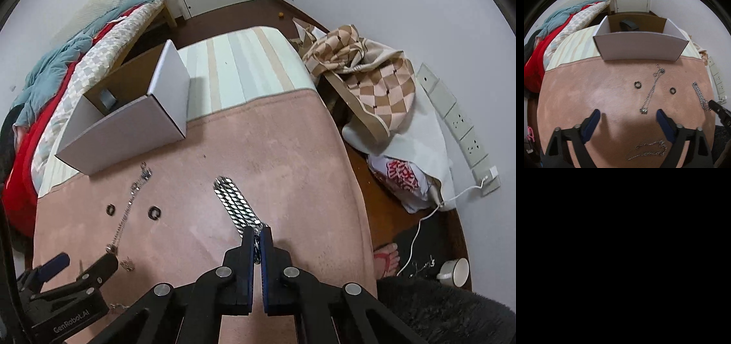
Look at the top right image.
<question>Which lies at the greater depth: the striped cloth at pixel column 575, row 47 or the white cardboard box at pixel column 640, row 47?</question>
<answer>The striped cloth.</answer>
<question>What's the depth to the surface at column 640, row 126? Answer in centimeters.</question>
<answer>11.8 cm.</answer>
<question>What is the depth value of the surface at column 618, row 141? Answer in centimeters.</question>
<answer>10.9 cm.</answer>
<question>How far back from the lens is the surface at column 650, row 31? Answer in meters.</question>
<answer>0.192 m.</answer>
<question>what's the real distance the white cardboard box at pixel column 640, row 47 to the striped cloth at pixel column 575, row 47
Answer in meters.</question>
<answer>0.212 m.</answer>
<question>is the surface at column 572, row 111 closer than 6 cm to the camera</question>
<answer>Nope.</answer>
